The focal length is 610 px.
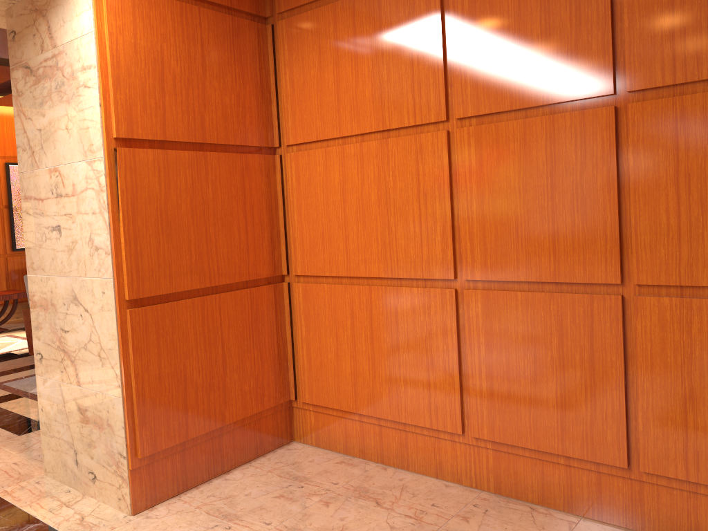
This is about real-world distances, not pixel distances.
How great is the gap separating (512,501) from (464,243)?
1.29 metres

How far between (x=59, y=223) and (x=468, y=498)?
2.58 metres

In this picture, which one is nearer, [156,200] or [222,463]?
[156,200]

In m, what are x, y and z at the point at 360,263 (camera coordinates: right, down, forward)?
(0.04, 0.13, 3.47)

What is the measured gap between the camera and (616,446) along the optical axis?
2659mm

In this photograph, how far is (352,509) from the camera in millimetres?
3010

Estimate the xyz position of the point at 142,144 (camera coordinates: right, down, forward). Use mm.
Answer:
(-1080, -495, 3132)

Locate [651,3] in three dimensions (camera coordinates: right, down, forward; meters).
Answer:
(1.19, -0.95, 2.45)

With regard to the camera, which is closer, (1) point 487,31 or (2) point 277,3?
(1) point 487,31

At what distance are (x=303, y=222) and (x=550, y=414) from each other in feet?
5.76

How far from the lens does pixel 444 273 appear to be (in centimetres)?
313

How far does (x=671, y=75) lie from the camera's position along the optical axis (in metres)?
2.42

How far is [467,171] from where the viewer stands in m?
3.01

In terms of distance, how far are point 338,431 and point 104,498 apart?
1.33 m

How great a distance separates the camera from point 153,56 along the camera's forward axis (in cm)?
316

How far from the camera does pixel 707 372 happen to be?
2420mm

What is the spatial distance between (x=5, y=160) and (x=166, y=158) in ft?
27.4

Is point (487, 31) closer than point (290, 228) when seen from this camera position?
Yes

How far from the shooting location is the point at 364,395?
11.6 ft

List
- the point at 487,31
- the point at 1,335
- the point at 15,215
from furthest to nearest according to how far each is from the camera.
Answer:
1. the point at 15,215
2. the point at 1,335
3. the point at 487,31

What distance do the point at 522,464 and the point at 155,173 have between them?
234 cm

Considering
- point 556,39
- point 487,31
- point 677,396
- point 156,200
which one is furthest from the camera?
point 156,200

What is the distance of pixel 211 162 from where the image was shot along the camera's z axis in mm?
3441
